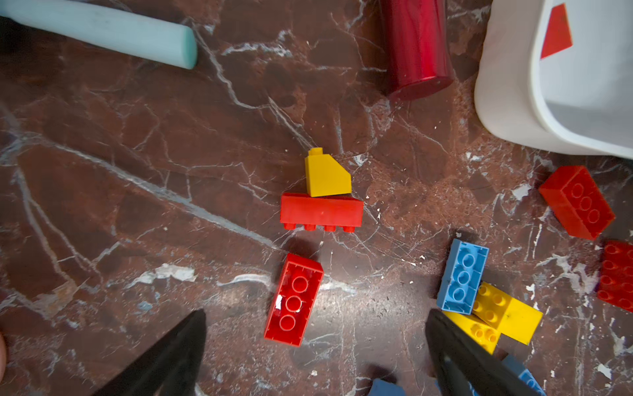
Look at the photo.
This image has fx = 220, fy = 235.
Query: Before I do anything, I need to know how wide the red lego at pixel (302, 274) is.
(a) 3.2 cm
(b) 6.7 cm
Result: a
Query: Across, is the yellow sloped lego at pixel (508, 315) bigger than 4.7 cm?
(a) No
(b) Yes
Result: a
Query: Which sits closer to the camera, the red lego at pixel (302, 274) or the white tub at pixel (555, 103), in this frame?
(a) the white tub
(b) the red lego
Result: b
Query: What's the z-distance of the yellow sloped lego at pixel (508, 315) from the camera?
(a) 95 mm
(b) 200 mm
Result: b
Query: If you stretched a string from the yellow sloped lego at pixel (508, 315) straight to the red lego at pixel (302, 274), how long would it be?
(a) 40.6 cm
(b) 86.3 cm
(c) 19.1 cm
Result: c
